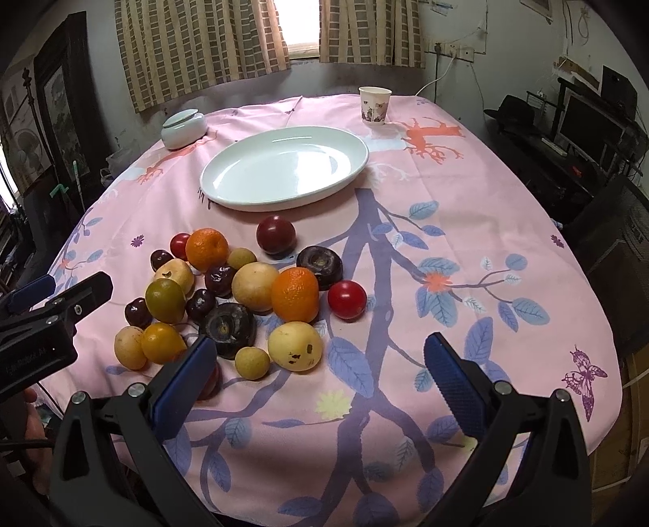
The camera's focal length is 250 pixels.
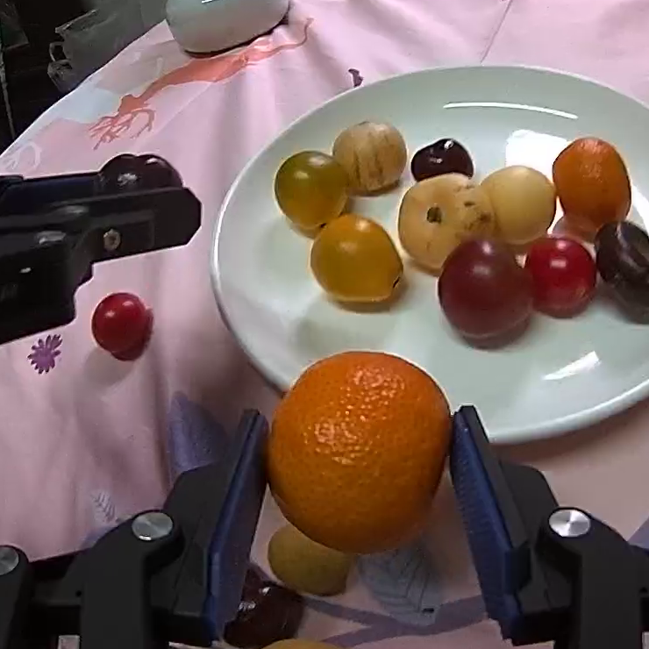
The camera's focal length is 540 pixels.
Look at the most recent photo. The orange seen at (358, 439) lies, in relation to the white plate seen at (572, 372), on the left side of it in the image.
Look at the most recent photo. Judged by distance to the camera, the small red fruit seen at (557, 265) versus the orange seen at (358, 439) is farther.
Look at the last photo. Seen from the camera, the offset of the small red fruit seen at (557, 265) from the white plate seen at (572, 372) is 0.5 cm left, 4.4 cm up and 0.7 cm forward.
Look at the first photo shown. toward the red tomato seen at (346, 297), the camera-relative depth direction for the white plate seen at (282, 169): closer
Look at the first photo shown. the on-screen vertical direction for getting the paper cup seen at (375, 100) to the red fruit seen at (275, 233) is down
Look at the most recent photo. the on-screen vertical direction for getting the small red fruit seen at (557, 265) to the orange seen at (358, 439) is down
